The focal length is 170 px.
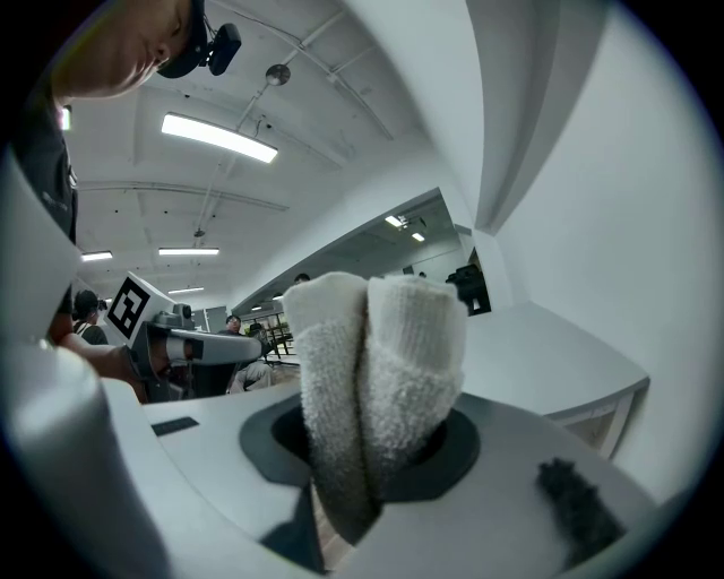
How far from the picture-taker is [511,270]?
3.849 feet

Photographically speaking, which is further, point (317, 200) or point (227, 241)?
point (227, 241)

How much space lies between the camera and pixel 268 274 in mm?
3900

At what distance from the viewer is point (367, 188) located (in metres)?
2.259

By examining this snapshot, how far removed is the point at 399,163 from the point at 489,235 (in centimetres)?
148.9

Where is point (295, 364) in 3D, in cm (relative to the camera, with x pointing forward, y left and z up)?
(363.8, 160.3, -174.2)

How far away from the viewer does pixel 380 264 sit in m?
6.364

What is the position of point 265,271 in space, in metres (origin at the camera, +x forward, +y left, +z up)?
(3.995, 2.543, 0.472)

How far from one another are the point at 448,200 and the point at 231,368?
215.6 cm

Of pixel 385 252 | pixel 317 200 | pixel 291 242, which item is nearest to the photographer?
pixel 317 200

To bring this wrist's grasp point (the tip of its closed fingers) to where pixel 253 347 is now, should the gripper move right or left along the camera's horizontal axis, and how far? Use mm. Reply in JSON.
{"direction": "left", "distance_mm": 114}

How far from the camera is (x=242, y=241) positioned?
4189 millimetres

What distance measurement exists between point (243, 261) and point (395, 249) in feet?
16.973

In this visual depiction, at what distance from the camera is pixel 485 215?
1.167 metres

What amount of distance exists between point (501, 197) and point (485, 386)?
1.132 meters

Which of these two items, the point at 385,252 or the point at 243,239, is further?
the point at 385,252

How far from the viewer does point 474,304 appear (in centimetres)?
226.5

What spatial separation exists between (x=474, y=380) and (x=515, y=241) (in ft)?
3.394

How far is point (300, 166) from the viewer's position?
92.46 inches

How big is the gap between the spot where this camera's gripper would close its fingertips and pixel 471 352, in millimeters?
685

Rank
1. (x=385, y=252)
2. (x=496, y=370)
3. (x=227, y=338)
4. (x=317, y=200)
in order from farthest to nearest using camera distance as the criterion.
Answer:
(x=385, y=252) > (x=317, y=200) > (x=496, y=370) > (x=227, y=338)

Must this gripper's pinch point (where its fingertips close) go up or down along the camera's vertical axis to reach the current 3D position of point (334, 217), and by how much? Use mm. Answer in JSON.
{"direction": "up", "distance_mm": 1240}

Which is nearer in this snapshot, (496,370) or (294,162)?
(496,370)

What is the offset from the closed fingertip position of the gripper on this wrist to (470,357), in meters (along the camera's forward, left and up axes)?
(0.454, -0.407, -0.203)

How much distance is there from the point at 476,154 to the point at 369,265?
6.018 m

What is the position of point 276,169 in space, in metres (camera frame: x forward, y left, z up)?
(2.223, 1.416, 1.960)

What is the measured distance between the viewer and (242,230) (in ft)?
12.180
